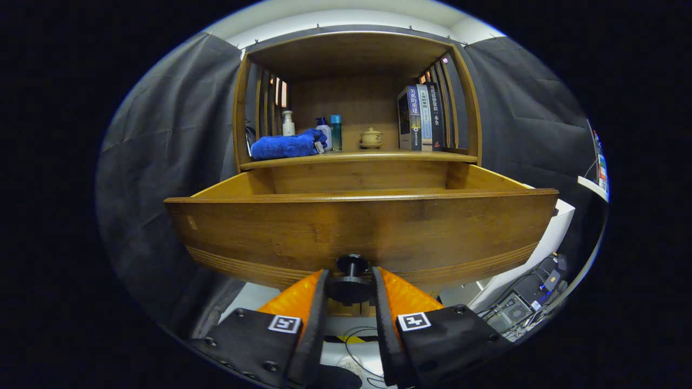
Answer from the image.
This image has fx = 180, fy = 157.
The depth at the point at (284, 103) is 54 cm.
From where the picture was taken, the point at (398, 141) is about 67 cm away.
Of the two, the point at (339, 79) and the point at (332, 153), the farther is the point at (339, 79).
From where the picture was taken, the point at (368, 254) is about 15 cm away.
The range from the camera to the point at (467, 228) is 14 cm.
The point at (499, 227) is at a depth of 13 cm.
